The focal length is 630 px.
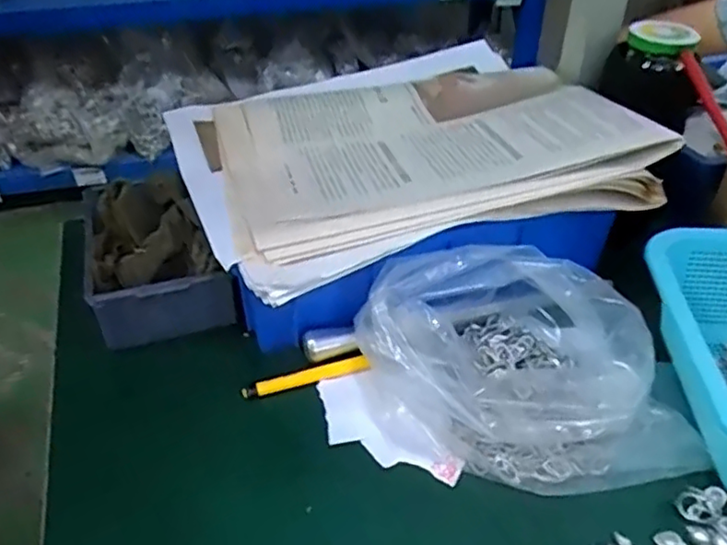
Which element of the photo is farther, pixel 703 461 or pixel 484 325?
pixel 484 325

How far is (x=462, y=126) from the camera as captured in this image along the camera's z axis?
1.467ft

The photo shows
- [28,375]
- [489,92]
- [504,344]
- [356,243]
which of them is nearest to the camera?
[356,243]

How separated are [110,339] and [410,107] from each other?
27.4 centimetres

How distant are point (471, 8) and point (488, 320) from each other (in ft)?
5.448

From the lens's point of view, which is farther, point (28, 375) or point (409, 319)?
point (28, 375)

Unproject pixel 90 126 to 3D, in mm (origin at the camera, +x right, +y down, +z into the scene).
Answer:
(-1058, -567, 2443)

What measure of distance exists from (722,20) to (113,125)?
1994 mm

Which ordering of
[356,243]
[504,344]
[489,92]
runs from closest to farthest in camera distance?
1. [356,243]
2. [504,344]
3. [489,92]

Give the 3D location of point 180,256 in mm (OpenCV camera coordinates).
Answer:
(-129, -11, 443)

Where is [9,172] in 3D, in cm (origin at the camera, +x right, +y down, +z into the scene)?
(-142.6, -40.3, 253.7)

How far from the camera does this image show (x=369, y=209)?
37.4 cm

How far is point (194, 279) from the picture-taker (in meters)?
0.413

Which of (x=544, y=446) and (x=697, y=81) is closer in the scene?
(x=544, y=446)

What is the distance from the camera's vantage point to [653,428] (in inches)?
14.69

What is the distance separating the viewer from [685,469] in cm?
36.2

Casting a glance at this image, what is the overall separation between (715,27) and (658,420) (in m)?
1.518

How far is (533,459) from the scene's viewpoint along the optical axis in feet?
1.192

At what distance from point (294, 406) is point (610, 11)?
371 millimetres

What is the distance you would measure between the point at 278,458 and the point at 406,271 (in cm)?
13.8

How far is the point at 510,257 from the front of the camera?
40.2 centimetres

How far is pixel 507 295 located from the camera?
438 millimetres

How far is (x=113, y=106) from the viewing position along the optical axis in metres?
2.270
